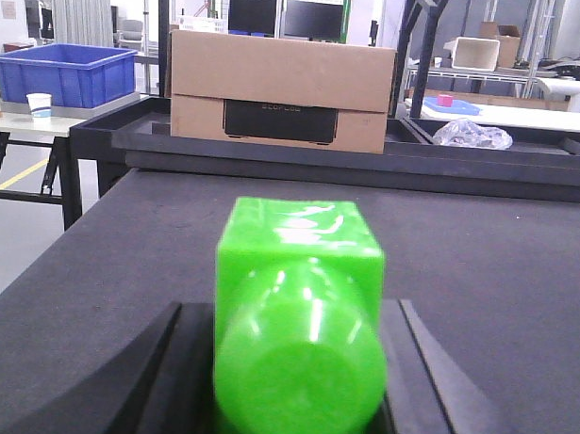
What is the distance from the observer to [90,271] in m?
0.60

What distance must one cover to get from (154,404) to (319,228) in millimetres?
47

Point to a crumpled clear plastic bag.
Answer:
[472,136]

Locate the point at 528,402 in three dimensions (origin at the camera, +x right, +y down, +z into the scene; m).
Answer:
(0.228, 0.178, 0.460)

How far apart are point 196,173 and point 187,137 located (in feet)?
0.27

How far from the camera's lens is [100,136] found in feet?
4.23

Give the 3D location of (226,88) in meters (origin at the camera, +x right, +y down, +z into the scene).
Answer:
(-0.128, -0.262, 0.930)

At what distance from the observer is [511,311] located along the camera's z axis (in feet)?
1.99

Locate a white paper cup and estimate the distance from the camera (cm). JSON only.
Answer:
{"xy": [38, 104], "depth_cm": 134.6}

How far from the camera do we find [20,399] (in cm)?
40.7

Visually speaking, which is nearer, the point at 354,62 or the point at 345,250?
the point at 345,250

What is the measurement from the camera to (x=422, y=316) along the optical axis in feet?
1.89

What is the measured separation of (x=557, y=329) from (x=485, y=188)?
0.48 metres

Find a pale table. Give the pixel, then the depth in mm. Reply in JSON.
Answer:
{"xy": [57, 124], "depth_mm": 1354}

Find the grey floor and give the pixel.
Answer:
(24, 243)

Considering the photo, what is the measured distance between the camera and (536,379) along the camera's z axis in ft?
1.61

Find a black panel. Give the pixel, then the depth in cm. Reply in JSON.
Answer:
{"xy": [280, 122], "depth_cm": 96.0}

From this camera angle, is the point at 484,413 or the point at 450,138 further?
the point at 450,138

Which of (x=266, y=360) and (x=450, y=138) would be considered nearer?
(x=266, y=360)

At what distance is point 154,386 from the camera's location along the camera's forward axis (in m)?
0.08

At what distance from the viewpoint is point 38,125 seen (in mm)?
1338

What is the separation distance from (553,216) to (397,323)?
3.151 feet
